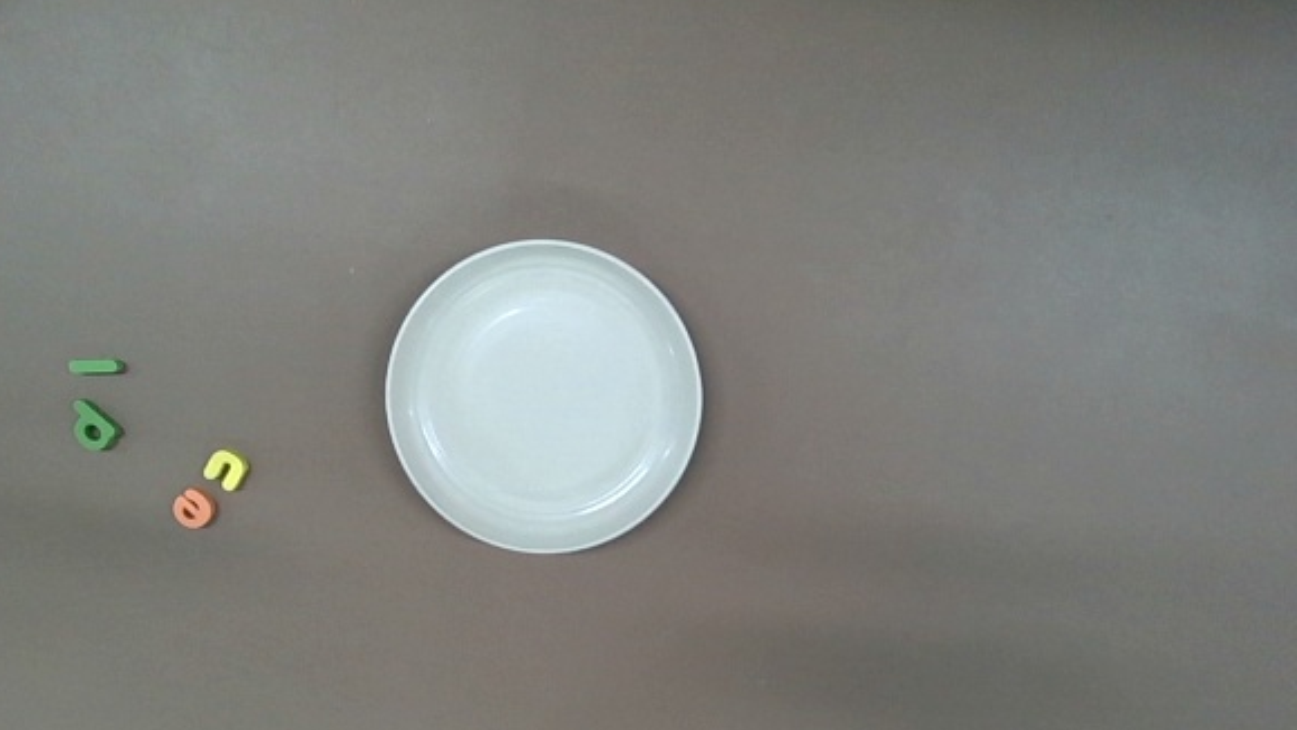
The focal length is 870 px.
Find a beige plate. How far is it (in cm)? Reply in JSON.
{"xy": [543, 392], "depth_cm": 56.6}
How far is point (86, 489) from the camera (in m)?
0.589
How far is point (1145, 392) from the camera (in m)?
0.563
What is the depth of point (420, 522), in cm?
58.9
